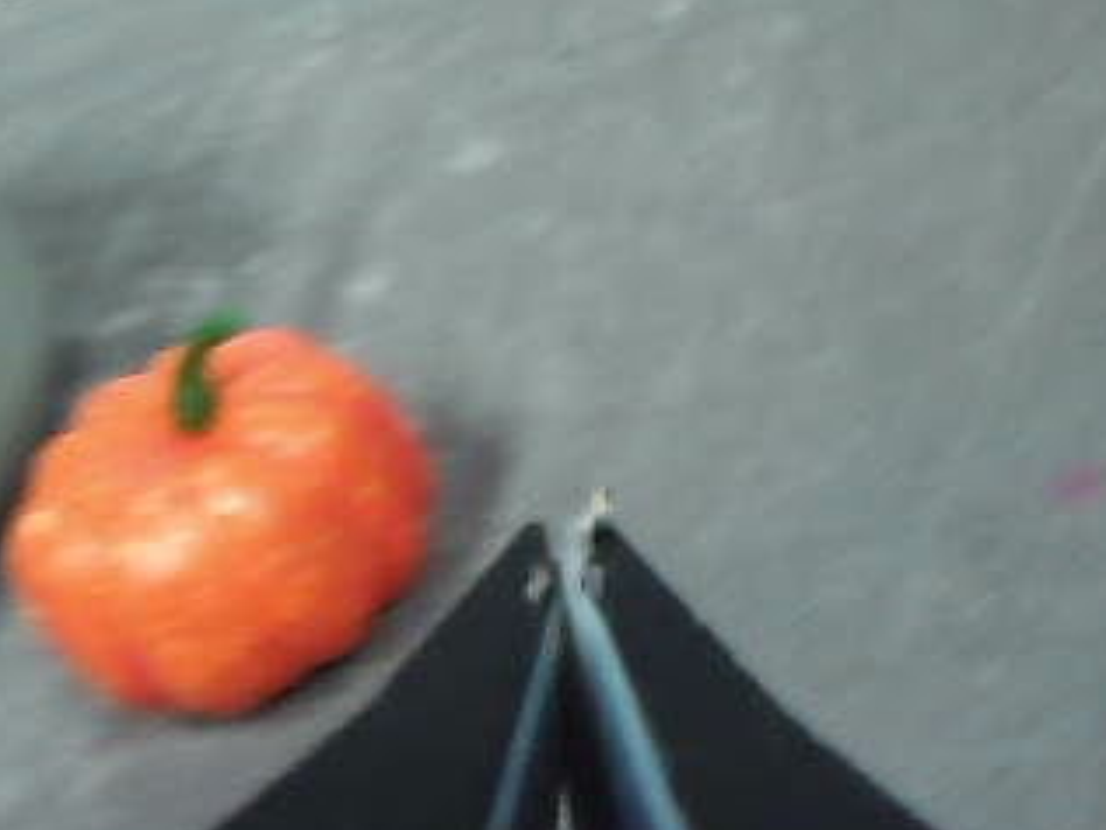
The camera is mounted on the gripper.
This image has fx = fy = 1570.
**Question:** Which half of the photo, right or left, would you crop off to keep the orange pumpkin at pixel (215, 527)?
**Answer:** Right

**Question:** If this photo were flipped horizontally, which side would the orange pumpkin at pixel (215, 527) be on, left or right?
**Answer:** Right

